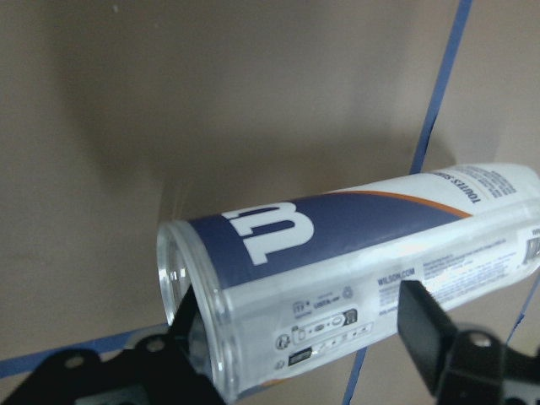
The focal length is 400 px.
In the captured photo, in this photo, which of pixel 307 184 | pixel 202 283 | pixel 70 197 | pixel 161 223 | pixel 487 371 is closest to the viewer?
pixel 487 371

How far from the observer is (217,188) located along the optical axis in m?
0.183

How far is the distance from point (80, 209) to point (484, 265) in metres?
0.179

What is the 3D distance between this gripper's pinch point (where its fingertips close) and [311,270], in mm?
21

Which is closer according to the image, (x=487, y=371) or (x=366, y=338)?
(x=487, y=371)

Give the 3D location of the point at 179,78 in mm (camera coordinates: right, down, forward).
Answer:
(-38, -48, 154)

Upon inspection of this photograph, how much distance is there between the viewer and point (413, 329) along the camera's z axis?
13.4cm

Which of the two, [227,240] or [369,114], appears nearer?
[227,240]

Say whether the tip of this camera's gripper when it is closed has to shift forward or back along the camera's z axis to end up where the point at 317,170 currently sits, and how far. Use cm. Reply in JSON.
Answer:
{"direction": "forward", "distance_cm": 4.8}

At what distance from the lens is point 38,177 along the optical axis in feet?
0.474

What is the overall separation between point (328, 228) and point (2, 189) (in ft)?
0.396

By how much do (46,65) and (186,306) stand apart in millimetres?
93

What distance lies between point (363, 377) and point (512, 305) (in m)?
0.198

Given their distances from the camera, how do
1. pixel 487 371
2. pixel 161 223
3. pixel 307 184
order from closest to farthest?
pixel 487 371 < pixel 161 223 < pixel 307 184

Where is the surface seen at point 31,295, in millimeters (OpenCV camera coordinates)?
(-101, 39, 161)

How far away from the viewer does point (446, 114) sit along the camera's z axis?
0.237 m

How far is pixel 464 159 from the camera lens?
26.4 cm

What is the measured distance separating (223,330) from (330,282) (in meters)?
0.043

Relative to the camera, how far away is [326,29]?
17.6 centimetres

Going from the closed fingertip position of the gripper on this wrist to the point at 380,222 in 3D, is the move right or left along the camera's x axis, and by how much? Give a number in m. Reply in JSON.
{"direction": "right", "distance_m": 0.032}

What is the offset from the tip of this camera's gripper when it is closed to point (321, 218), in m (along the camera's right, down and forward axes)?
(0.007, -0.032, 0.001)

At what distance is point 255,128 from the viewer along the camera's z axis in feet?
0.588

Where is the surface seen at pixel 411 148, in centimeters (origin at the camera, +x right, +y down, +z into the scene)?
(8.0, -3.1, 23.5)

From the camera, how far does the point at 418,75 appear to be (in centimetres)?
21.4

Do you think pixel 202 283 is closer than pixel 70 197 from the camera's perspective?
Yes

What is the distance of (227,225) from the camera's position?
0.485 feet

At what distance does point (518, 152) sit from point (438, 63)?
0.409 ft
